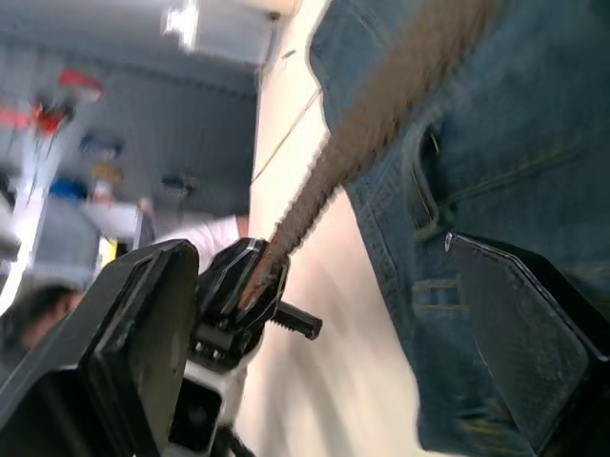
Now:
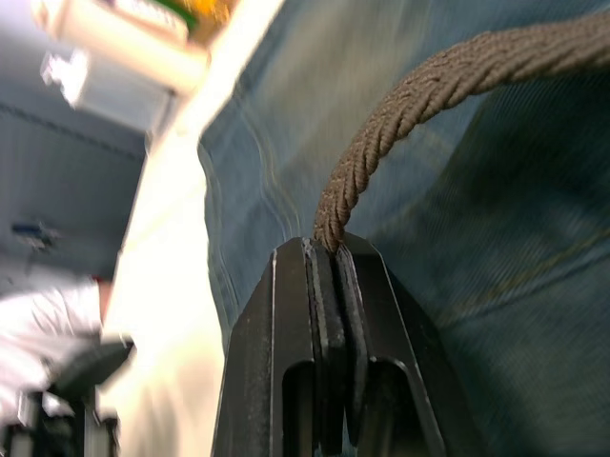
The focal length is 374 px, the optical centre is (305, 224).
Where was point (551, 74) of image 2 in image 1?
on the gripper
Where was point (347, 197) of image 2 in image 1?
moved
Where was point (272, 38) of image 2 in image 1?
out of view
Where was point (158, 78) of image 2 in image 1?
[260, 3]
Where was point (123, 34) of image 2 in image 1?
out of view
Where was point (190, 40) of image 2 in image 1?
out of view
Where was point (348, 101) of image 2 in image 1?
out of view
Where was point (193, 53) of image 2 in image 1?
out of view
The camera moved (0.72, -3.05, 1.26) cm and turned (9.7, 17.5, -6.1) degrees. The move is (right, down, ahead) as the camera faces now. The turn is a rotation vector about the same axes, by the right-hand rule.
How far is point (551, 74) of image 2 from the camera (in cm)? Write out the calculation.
Same point in image 1: it moves with the camera, so can't triangulate
Depth by eye ≈ 6.0 cm
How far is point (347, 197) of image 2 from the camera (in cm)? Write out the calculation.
Same point in image 1: it moved, so can't triangulate
Depth by eye ≈ 7.5 cm
